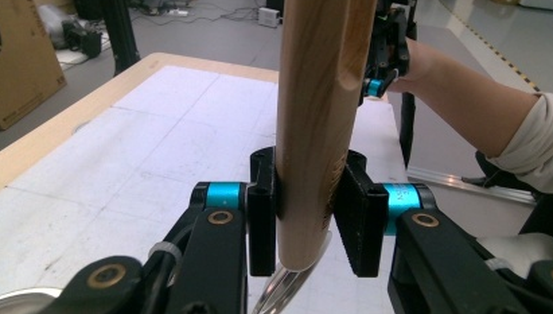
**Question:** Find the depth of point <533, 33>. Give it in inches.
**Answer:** 128.5 inches

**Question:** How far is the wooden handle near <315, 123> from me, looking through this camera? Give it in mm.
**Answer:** 75 millimeters

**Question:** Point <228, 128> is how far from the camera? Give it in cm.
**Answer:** 48.9 centimeters

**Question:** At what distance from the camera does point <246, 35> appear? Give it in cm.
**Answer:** 271.9 centimeters

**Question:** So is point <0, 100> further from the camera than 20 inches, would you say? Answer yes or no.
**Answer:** yes

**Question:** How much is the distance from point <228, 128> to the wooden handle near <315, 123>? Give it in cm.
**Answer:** 42.6 centimeters

